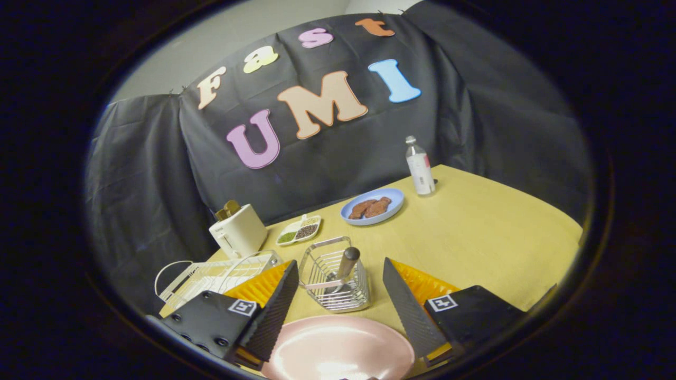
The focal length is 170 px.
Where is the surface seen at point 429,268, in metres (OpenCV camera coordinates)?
(0.138, 0.131, 0.229)

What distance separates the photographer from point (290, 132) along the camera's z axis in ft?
2.497

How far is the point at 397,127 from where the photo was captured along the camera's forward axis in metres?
0.705

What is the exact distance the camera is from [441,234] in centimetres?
29.7

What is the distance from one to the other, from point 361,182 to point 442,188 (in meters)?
0.413

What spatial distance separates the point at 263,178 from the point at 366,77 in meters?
0.797

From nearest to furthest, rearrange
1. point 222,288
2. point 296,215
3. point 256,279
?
1. point 256,279
2. point 222,288
3. point 296,215

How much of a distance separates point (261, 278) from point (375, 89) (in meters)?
0.882

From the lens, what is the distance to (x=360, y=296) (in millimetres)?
196

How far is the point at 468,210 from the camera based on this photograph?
326 millimetres

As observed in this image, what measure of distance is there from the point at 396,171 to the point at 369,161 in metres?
0.140

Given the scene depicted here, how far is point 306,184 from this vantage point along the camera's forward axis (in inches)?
33.66

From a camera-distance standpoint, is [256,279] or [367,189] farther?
[367,189]

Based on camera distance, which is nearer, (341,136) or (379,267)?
(379,267)

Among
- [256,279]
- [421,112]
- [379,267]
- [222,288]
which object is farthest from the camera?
[421,112]

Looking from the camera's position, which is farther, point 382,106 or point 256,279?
point 382,106

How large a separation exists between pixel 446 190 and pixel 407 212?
0.165 metres

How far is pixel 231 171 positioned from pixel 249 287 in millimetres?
949

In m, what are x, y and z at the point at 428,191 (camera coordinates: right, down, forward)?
(0.242, -0.018, 0.452)

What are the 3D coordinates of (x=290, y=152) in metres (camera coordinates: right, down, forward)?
(-0.260, -0.252, 0.797)

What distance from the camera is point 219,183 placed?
0.817 metres

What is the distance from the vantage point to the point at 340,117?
0.727 meters

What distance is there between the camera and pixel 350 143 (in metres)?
0.768
